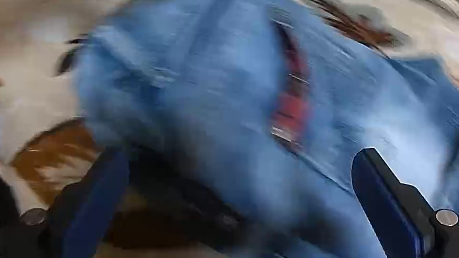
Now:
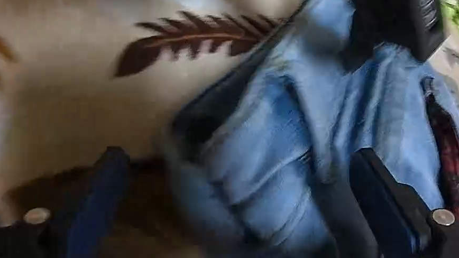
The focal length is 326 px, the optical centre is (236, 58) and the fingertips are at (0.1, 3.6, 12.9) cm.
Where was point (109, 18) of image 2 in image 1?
[45, 43]
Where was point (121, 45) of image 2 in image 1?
[58, 56]
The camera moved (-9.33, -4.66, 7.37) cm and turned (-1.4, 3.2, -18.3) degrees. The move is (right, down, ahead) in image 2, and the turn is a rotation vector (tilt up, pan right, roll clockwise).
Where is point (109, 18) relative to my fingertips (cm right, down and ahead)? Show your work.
Match in image 1: (45, 43)
Lens distortion: too large to triangulate
Estimated depth ≈ 16.5 cm
Right of the camera ≈ -6.9 cm
Down from the camera ≈ -2.2 cm
Offset = (right, down, depth) - fingertips = (-6.9, -2.2, 16.5) - (0.1, 3.6, 12.9) = (-7.0, -5.8, 3.6) cm
If I closed now, would that point be between the fingertips? no
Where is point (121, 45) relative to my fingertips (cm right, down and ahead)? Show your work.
Match in image 1: (58, 56)
Lens distortion: too large to triangulate
Estimated depth ≈ 16.0 cm
Right of the camera ≈ -5.9 cm
Down from the camera ≈ -0.7 cm
Offset = (right, down, depth) - fingertips = (-5.9, -0.7, 16.0) - (0.1, 3.6, 12.9) = (-6.0, -4.3, 3.1) cm
If I closed now, would that point be between the fingertips? no
